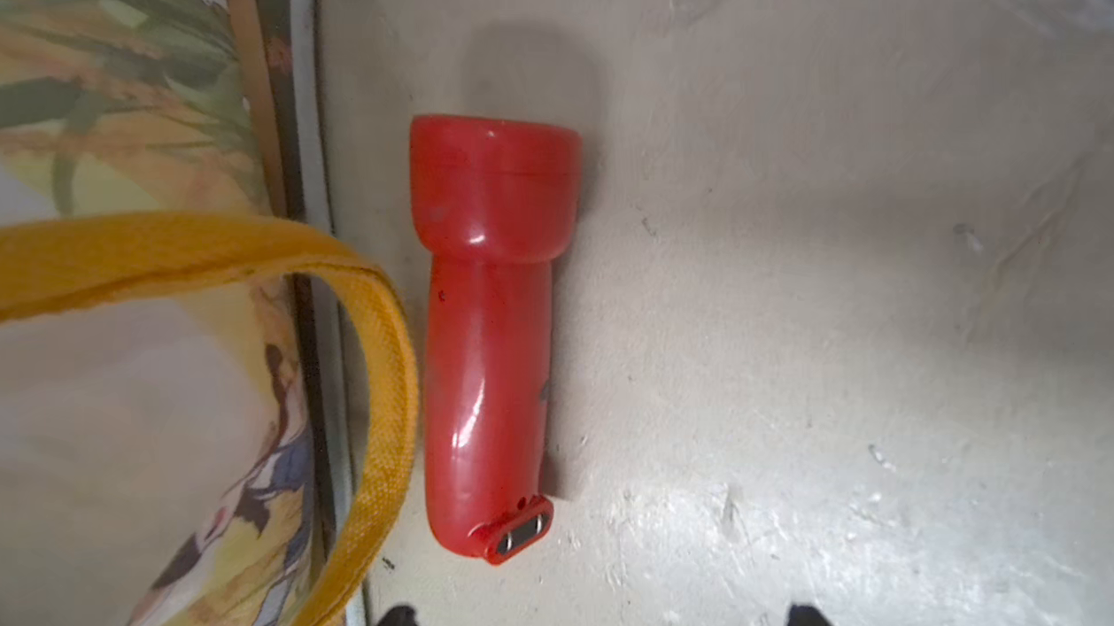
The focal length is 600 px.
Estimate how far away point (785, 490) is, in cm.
16.2
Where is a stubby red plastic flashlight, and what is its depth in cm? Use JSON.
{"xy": [498, 172], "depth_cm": 14.7}
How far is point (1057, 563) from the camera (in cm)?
13.4
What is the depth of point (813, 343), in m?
0.15
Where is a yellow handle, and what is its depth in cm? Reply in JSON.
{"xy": [42, 267], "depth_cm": 10.6}
